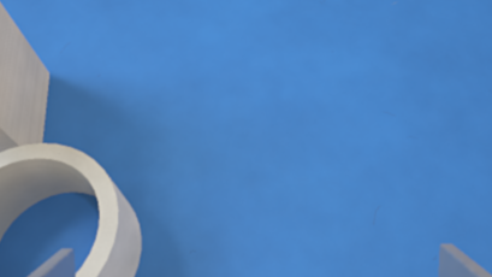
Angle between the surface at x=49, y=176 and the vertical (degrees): 0
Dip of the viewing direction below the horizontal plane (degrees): 61
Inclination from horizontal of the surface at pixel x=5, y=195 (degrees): 90
